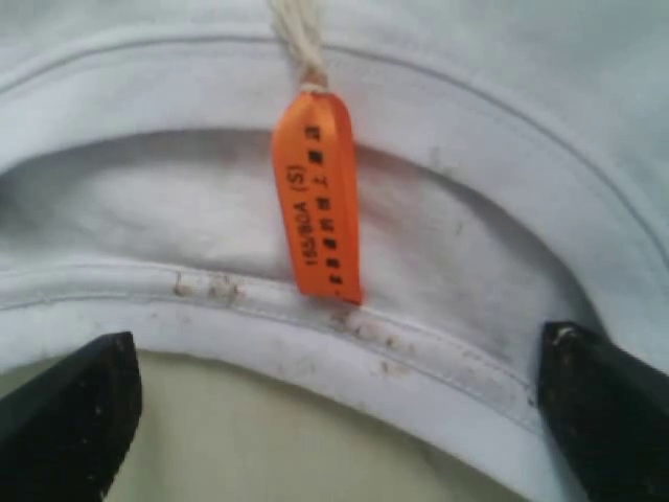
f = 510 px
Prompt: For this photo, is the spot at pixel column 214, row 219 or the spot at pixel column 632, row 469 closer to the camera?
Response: The spot at pixel column 632, row 469

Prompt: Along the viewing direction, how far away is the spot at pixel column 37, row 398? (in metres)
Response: 0.087 meters

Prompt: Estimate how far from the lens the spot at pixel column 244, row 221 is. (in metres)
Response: 0.120 meters

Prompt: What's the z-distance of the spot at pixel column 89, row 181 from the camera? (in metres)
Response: 0.121 meters

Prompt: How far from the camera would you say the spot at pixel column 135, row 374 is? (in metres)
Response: 0.118 meters

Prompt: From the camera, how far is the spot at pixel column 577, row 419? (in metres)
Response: 0.104 meters

